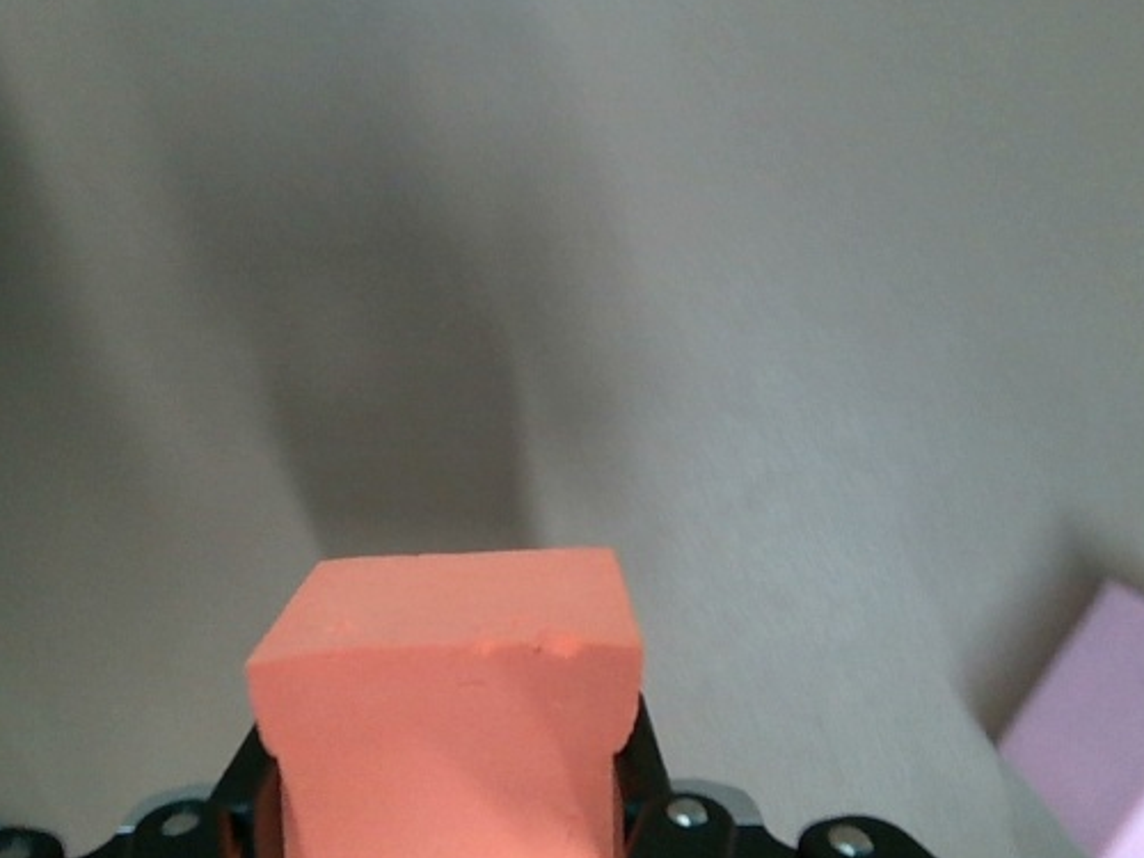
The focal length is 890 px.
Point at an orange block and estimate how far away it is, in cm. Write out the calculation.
Location: (447, 698)
Edges: (273, 750), (614, 750)
Size in pixels = 614 - 273 = 341 px
Actual size ≈ 5.2 cm
Distance = focal length * actual size / size in pixels = 890 * 5.2 / 341 = 13.6 cm
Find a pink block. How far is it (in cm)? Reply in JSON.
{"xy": [1129, 735], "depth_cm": 22.8}
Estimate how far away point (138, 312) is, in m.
0.28
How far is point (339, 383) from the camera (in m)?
0.28
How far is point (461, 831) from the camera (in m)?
0.14
